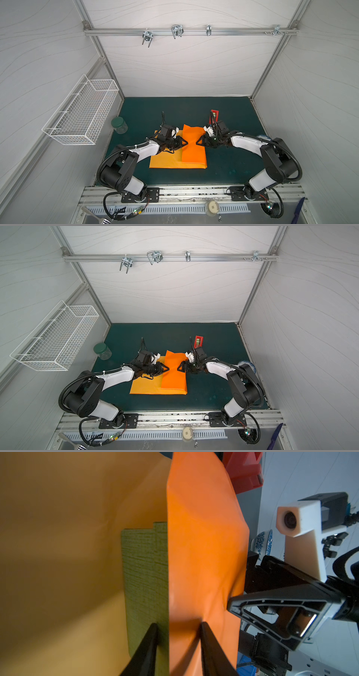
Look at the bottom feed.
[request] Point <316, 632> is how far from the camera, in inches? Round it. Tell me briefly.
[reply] The depth is 5 inches.
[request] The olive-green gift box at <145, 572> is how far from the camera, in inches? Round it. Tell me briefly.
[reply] The depth is 4 inches.
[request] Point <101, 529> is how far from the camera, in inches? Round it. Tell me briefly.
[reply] The depth is 4 inches.
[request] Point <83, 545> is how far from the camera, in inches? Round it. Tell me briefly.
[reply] The depth is 4 inches.
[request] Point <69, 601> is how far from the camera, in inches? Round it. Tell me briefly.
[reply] The depth is 4 inches.
